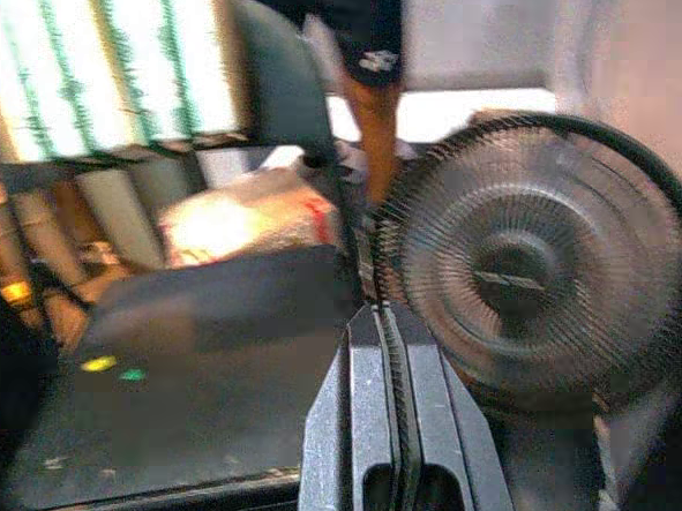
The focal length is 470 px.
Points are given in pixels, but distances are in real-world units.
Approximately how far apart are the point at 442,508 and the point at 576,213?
1.436 ft

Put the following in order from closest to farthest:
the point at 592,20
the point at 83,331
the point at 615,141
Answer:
the point at 615,141 → the point at 83,331 → the point at 592,20

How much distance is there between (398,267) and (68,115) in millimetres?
382

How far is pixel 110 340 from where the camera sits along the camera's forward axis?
0.611 m

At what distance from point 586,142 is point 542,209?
71mm

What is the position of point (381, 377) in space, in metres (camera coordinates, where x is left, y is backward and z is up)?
(-0.007, -0.081, -0.021)

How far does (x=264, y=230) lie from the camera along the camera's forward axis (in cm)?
101.8

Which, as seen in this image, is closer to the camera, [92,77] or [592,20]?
[92,77]

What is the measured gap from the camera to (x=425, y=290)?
0.534 m

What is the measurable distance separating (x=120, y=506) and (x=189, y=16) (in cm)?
47.3

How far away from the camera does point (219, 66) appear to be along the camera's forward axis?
45.4 cm

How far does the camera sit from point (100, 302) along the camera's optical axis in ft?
2.238

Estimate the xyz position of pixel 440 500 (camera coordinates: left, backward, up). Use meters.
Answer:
(-0.015, -0.069, -0.036)

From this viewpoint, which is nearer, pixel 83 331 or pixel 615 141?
pixel 615 141

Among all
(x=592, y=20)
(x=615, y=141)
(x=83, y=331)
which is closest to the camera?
(x=615, y=141)

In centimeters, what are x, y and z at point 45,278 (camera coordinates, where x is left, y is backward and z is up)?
(38.6, -60.3, -3.0)

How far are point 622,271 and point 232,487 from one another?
1.361ft

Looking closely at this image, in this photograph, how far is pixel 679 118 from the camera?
1.710 ft

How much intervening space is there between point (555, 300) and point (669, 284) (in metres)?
0.094

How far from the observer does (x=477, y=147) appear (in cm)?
48.6

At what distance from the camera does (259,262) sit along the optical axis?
0.728 m

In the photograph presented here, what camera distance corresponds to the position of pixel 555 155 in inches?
17.72

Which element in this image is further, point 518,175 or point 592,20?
point 592,20
